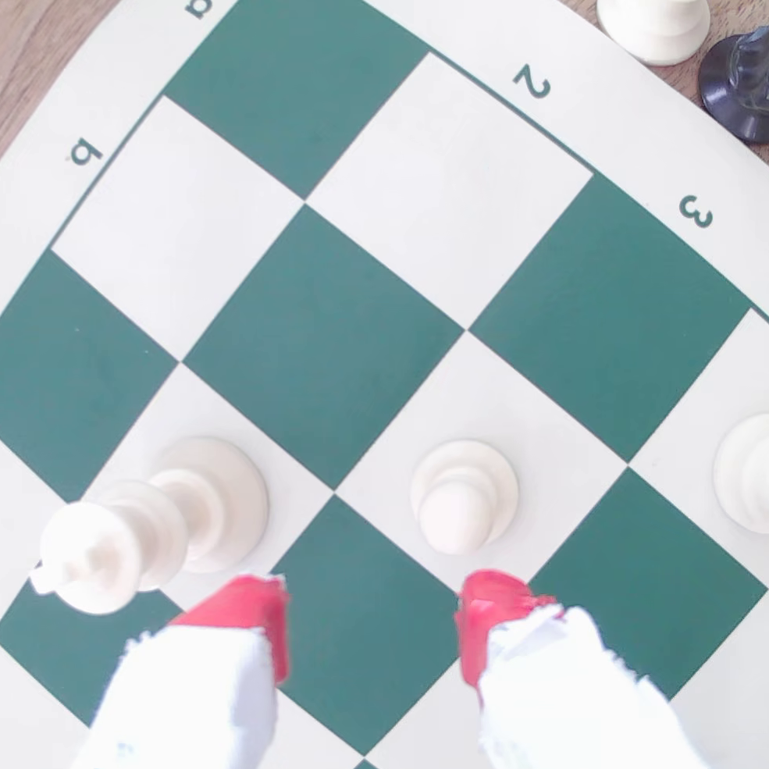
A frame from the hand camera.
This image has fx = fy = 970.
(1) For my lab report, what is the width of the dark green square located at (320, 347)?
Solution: 3.7 cm
